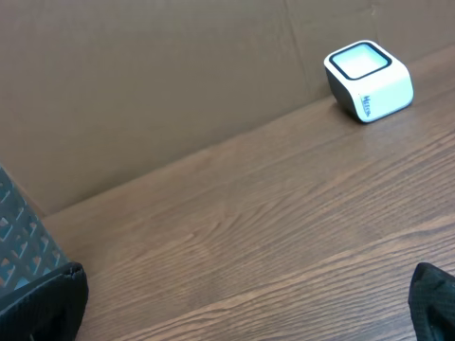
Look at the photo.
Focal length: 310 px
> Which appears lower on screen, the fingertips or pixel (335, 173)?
the fingertips
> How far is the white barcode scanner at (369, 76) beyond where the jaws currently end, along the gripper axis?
39.6 cm
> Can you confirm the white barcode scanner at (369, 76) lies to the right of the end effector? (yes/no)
yes
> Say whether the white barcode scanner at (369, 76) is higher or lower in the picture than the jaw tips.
higher
